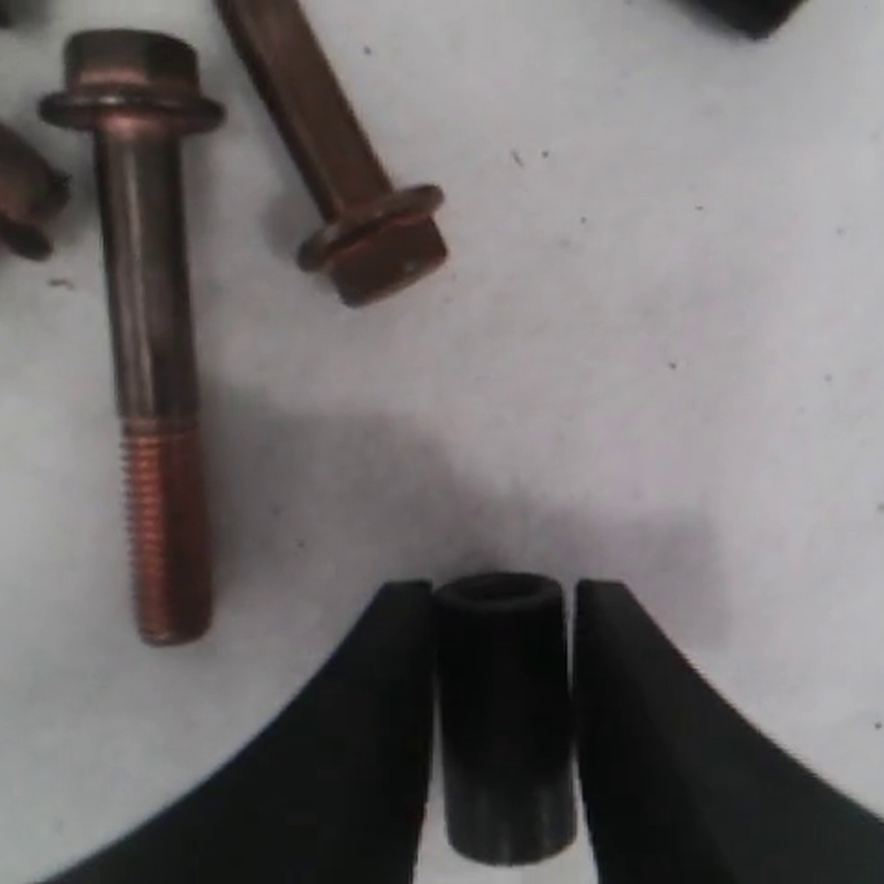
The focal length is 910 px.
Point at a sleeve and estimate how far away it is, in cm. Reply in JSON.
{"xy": [503, 739], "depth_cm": 10.4}
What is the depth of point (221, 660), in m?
0.113
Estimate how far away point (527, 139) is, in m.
0.118
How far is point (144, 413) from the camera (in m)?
0.102
